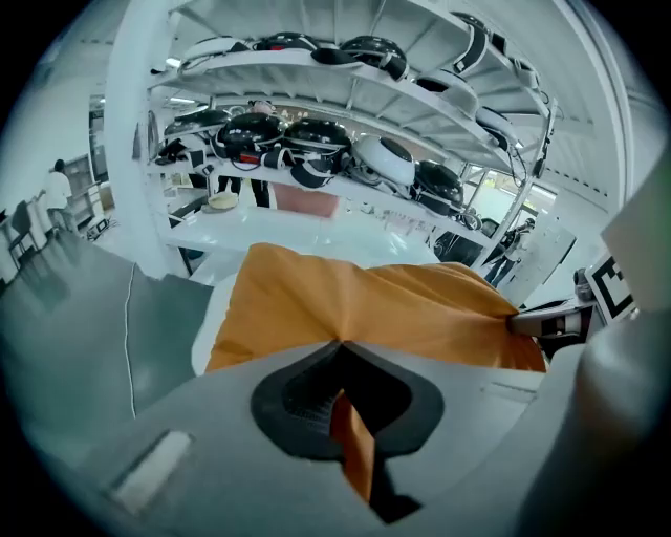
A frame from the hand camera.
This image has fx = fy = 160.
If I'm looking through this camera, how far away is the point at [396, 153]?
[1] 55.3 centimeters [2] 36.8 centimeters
1
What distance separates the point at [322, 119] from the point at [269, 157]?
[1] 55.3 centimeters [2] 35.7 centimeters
2
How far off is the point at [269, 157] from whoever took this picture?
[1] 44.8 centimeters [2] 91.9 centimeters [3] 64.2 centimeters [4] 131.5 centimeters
1
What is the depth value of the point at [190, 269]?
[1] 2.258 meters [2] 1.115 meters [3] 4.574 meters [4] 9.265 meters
2
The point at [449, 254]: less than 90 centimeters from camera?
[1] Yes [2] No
2
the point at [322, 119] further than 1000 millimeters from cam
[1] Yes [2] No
2
